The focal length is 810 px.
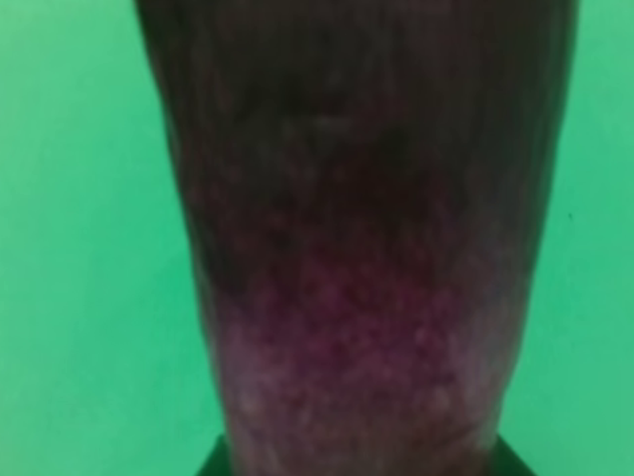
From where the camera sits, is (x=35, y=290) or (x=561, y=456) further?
(x=561, y=456)

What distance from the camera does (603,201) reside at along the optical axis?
30.3 centimetres

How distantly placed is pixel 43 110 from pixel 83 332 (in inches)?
3.19

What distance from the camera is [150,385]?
308 mm

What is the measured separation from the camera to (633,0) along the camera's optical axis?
28.7 centimetres

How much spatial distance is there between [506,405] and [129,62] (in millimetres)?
191

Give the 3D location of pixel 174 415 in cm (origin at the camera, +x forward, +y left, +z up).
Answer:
(31.2, 5.5, -6.8)

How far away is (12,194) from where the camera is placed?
0.288 metres

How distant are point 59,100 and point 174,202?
51 mm

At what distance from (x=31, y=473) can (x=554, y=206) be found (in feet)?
0.731

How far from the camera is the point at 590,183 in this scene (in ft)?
0.988

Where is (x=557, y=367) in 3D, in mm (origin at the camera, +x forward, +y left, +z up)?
(317, -94, -50)

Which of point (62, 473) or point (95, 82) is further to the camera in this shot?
point (62, 473)

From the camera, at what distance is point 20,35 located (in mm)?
276

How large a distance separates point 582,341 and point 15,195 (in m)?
0.217

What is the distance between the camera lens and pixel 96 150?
0.939 feet

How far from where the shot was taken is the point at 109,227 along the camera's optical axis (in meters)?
0.293

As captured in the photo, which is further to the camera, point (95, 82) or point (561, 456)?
point (561, 456)

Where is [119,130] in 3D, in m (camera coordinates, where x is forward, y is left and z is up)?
(0.285, 0.068, 0.037)

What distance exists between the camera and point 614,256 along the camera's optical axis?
1.012 ft

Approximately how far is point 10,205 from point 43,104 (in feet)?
0.123
